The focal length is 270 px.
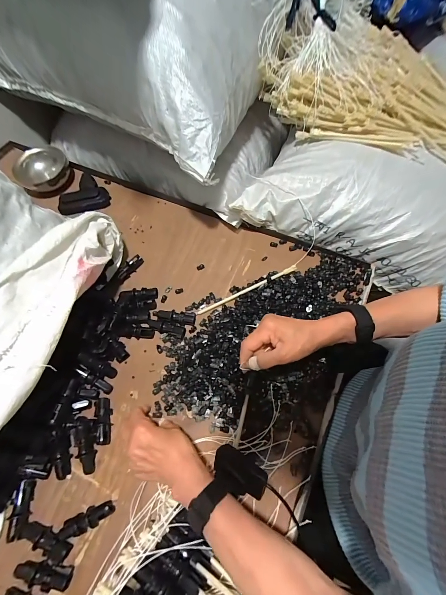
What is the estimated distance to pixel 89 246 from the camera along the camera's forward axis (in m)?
0.43

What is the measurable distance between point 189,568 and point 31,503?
0.805ft

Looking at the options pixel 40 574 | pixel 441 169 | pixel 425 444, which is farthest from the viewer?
pixel 441 169

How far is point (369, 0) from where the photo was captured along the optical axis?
0.53 m

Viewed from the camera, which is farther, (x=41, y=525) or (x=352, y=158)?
(x=352, y=158)

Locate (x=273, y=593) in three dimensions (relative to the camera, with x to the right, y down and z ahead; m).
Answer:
(0.045, 0.264, 0.232)

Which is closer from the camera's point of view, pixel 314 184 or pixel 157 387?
pixel 157 387

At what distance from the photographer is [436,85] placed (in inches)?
21.17

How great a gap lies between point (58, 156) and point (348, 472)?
83.0 centimetres

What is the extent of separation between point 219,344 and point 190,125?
1.110 ft

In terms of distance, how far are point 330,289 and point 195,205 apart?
33.5 cm

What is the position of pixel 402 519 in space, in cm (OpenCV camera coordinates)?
(12.9, 15.9, 18.1)

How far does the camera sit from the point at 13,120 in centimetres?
70.9

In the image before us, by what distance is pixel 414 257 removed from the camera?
0.52 metres

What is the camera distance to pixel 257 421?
1.318 ft

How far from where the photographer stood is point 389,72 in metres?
0.51

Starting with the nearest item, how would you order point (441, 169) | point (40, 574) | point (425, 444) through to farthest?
point (425, 444) → point (40, 574) → point (441, 169)

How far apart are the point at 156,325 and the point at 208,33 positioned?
0.44 metres

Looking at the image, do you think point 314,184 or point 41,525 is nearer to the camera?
point 41,525

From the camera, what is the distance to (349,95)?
1.649ft

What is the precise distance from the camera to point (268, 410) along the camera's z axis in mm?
406

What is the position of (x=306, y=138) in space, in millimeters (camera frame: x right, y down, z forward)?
(175, -327, 553)

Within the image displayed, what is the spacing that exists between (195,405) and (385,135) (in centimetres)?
60.0
